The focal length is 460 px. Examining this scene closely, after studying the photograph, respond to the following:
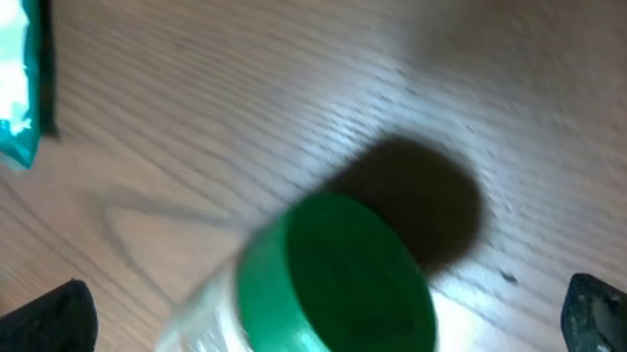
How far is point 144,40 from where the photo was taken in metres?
0.201

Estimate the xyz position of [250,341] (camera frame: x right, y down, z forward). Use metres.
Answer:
(-0.018, 0.046, 0.133)

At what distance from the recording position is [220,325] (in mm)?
140

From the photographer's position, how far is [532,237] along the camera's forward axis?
0.498 feet

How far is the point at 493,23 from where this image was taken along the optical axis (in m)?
0.136

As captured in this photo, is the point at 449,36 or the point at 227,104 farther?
the point at 227,104

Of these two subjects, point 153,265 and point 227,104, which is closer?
point 227,104

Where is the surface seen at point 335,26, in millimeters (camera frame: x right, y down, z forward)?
(8, -53, 159)

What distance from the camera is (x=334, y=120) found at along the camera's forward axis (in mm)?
171

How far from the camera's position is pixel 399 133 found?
0.530 feet

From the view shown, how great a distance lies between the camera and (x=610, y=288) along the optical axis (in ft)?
0.279

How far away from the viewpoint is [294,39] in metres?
0.168

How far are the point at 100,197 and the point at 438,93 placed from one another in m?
0.188

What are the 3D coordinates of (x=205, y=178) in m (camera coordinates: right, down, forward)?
(-0.049, 0.001, 0.210)

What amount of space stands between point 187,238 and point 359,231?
10.6 cm

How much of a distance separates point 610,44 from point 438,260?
8.9 cm

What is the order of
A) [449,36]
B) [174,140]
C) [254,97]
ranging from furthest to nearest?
[174,140] → [254,97] → [449,36]

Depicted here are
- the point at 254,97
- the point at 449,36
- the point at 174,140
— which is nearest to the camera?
the point at 449,36

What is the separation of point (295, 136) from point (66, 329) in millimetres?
111

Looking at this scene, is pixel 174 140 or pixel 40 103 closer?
pixel 174 140

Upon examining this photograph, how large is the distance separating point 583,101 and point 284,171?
0.357ft

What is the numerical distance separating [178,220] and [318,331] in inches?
4.86

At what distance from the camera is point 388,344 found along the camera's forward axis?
137 millimetres
